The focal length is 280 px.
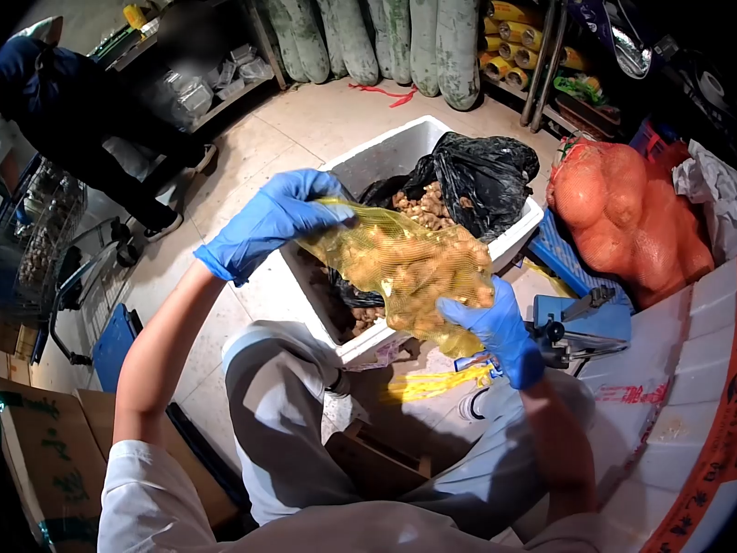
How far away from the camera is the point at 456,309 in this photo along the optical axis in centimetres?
24.6

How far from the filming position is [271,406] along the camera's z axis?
0.339m

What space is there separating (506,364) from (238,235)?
0.907 ft

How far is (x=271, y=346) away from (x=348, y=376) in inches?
17.33

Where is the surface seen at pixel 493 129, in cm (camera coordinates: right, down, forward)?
(58.9, -69.1, 110.9)

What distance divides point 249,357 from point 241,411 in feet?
0.268

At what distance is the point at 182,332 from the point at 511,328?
314mm

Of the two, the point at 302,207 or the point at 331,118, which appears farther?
the point at 331,118

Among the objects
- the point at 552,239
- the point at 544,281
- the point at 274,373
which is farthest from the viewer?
the point at 544,281

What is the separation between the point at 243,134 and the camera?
1.266 metres

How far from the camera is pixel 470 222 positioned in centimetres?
73.0

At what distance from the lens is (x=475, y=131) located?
1099 mm

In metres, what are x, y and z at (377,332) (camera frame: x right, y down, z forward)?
(0.017, 0.106, 0.530)

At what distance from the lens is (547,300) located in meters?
0.524

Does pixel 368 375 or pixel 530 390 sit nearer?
pixel 530 390

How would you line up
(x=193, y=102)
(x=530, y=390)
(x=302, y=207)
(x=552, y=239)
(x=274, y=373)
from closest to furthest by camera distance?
1. (x=302, y=207)
2. (x=530, y=390)
3. (x=274, y=373)
4. (x=552, y=239)
5. (x=193, y=102)

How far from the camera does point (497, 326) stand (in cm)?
24.4

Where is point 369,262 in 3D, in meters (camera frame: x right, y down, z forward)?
(0.001, -0.013, 0.260)

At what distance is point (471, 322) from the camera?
0.797 ft

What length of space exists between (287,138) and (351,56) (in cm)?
56.6

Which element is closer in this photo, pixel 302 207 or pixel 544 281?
pixel 302 207

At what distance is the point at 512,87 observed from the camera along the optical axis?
0.939 meters

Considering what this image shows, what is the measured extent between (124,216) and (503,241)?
1900 millimetres
